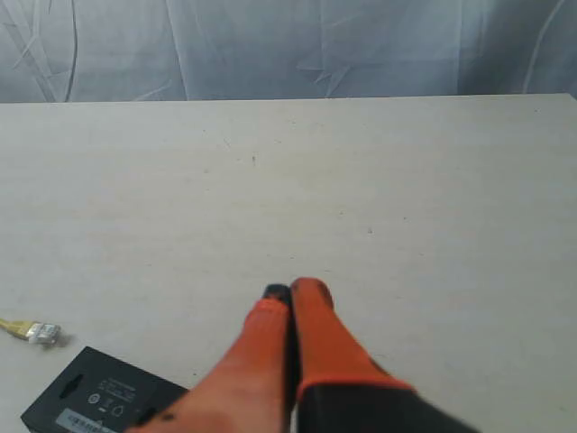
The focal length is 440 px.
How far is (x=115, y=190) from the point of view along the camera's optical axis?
45.0cm

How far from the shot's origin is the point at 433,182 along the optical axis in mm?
464

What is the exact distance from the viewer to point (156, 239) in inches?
15.28

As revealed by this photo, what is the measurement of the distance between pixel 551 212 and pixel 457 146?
0.443 ft

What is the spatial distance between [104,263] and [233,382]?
32.5cm

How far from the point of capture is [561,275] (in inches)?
14.12

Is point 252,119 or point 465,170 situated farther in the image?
point 252,119

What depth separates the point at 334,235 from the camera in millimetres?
395

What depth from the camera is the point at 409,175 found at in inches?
18.73

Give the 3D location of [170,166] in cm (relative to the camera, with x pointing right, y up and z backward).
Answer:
(-12.9, 3.4, -48.7)

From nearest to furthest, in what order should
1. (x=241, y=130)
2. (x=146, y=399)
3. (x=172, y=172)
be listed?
(x=146, y=399), (x=172, y=172), (x=241, y=130)

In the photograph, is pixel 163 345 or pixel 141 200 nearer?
pixel 163 345

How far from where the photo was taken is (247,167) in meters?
0.488

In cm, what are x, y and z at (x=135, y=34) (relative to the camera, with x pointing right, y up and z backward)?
(-24.3, 25.8, -71.2)

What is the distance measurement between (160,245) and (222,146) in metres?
0.179

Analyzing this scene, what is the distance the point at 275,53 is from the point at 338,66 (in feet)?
0.336

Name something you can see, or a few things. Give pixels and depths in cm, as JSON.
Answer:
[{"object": "box", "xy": [95, 397], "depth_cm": 27.0}]

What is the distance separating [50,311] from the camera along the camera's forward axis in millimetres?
323
